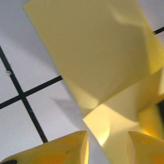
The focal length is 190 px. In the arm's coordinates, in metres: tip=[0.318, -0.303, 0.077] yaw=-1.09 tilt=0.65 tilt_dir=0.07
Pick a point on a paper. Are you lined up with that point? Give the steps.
Paper: at (91, 36)
Where the gripper would land if lowered straight down: (82, 121)
Offset right in the image ≈ 0.006 m
Offset up in the image ≈ 0.075 m
Image right, in the arm's axes = (cos(yaw), sin(yaw)) = (cos(-1.09), sin(-1.09)) = (0.462, -0.887)
Image up, in the arm's axes = (-sin(yaw), cos(yaw)) = (0.887, 0.462)
Move = offset right × image right + offset up × image up = 0.006 × (0.462, -0.887) + 0.075 × (0.887, 0.462) = (0.069, 0.029) m
Target = tip + move = (0.318, -0.303) + (0.069, 0.029) = (0.387, -0.274) m
Distance to move = √(0.069² + 0.029²) = 0.075 m
Lined up (within 0.02 m)? 0.075 ≥ 0.02, so no
